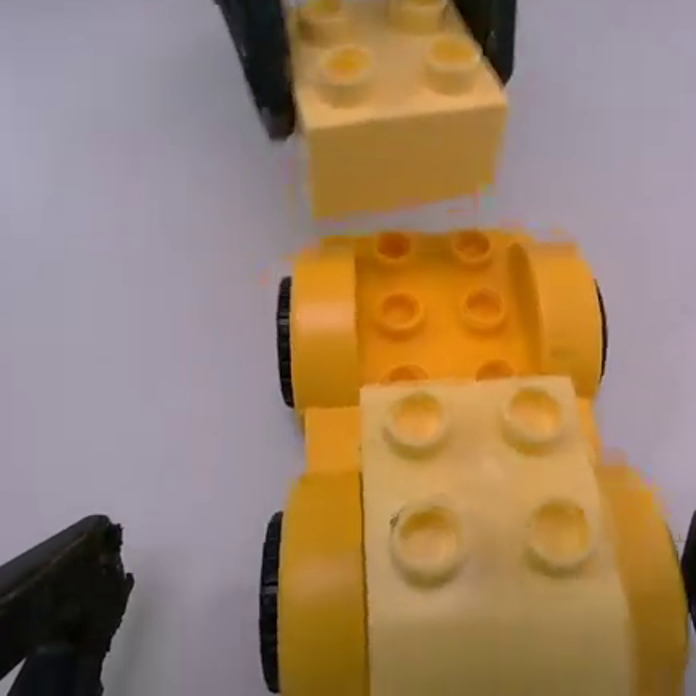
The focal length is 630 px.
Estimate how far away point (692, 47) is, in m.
0.223
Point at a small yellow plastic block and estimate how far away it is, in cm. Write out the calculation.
Position in the image: (399, 95)
Endpoints: (298, 110), (497, 79)
Size in pixels = sqrt((497 - 298)^2 + (110 - 79)^2) = 201 px
Actual size: about 3.2 cm
Distance = focal length * actual size / size in pixels = 630 * 3.2 / 201 = 10.0 cm
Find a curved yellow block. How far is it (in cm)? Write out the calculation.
Position in the image: (320, 628)
Endpoints: (279, 585), (364, 583)
Size in pixels = sqrt((364 - 279)^2 + (585 - 583)^2) = 85 px
Actual size: about 1.1 cm
Distance = focal length * actual size / size in pixels = 630 * 1.1 / 85 = 8.2 cm
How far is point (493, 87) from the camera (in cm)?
9.9
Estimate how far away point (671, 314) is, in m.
0.153
